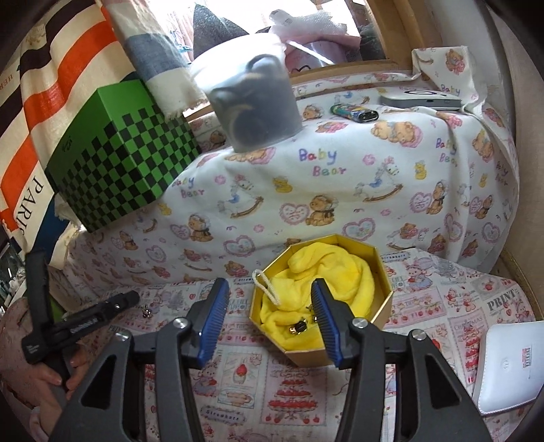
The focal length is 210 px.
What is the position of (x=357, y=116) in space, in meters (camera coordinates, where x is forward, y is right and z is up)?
(0.155, 0.077, 0.101)

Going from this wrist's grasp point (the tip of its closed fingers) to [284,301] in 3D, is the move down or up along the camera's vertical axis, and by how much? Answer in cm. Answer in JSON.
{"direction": "down", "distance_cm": 2.6}

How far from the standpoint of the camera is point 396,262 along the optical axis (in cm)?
20.1

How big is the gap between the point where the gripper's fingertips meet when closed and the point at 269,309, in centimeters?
6.1

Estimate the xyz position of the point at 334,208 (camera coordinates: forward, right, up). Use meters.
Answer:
(0.193, 0.062, 0.020)

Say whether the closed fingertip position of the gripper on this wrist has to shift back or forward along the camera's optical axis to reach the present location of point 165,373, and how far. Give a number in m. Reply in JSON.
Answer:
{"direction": "back", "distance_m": 0.081}

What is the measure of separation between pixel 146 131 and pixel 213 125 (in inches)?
4.22

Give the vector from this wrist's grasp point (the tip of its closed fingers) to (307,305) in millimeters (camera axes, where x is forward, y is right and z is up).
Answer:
(55, 33, -35)

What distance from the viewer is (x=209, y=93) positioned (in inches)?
6.08

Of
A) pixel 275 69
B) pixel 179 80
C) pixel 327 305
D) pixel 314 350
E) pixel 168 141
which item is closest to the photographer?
pixel 327 305

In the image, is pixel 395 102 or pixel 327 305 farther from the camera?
pixel 395 102

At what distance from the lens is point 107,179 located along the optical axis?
0.542 ft

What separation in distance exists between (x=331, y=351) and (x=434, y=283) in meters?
0.17

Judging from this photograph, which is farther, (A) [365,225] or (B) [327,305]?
(A) [365,225]

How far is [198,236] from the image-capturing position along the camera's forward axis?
9.07 inches

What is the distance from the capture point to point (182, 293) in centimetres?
27.3

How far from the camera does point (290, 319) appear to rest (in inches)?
6.53

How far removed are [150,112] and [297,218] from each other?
20.1cm

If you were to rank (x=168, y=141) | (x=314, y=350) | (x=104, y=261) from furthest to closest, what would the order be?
(x=104, y=261)
(x=168, y=141)
(x=314, y=350)

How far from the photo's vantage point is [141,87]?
6.23 inches

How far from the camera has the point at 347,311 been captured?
82mm

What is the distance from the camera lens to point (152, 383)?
0.16 metres

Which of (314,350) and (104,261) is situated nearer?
(314,350)

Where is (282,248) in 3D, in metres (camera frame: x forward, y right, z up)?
(0.230, 0.013, -0.021)

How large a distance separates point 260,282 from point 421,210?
183mm

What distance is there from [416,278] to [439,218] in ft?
0.24

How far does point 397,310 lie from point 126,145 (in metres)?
0.29
